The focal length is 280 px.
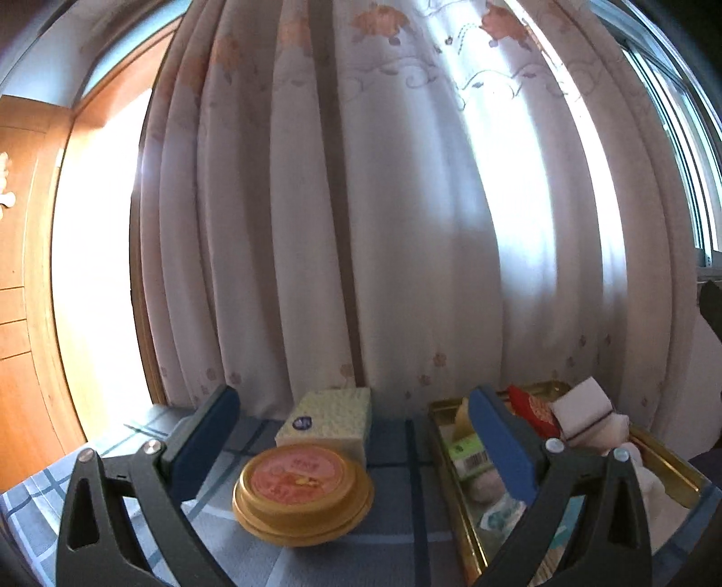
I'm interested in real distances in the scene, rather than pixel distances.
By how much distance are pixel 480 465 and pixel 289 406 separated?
11.89 inches

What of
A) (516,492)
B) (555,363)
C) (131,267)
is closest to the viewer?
(516,492)

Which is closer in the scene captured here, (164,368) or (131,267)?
(164,368)

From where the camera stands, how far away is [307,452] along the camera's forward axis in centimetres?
22.7

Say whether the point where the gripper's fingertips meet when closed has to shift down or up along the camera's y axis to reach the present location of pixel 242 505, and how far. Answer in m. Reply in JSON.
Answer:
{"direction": "down", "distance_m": 0.119}

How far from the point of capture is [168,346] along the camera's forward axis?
1.259 ft

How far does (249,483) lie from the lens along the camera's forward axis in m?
0.178

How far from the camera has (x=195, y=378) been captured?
0.393m

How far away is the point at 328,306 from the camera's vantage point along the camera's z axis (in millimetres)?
358

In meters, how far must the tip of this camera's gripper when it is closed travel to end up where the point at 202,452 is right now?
0.077

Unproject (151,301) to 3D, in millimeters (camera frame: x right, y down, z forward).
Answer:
(-328, -11, 362)

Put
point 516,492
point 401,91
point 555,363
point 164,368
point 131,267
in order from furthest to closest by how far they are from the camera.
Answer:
1. point 131,267
2. point 164,368
3. point 555,363
4. point 401,91
5. point 516,492

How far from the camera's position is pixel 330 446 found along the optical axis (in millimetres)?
252

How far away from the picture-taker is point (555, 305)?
32.2cm

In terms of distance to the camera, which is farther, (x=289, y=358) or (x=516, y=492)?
(x=289, y=358)

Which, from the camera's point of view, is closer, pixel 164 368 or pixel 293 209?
pixel 293 209

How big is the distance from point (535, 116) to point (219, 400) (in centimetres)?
48.2

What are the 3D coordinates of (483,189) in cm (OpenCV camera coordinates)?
(17.2, -15.6, 31.0)

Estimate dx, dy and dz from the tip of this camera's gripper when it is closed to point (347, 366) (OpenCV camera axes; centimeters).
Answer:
(-0.9, 4.6, 24.8)

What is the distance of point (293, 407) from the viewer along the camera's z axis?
404mm

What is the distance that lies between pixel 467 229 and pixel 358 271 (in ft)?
0.493

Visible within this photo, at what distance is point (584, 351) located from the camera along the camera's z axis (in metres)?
0.319

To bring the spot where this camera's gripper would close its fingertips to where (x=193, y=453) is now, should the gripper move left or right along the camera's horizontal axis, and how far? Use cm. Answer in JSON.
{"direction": "left", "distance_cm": 5.0}

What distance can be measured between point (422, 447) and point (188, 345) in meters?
0.372

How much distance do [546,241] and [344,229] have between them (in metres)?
0.285

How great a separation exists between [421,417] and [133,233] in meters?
0.650

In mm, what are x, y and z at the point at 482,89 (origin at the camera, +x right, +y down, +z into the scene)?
(201, -342, 293)
